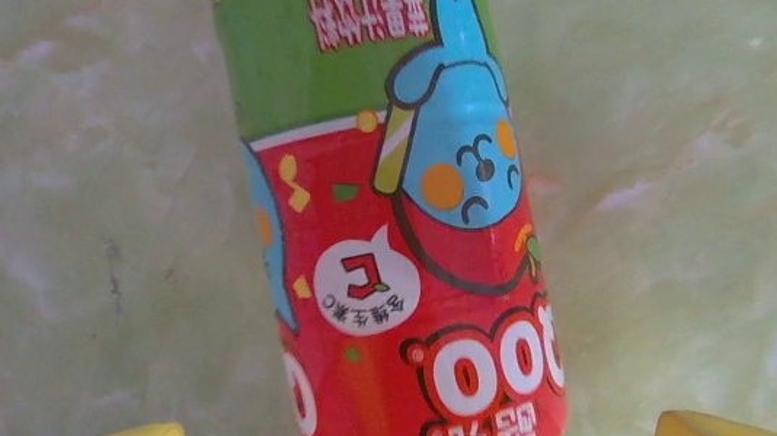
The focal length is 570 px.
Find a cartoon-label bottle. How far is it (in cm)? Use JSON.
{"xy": [392, 237], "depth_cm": 10.2}
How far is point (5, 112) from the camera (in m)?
0.203
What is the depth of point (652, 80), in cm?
14.4
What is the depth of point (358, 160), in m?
0.103
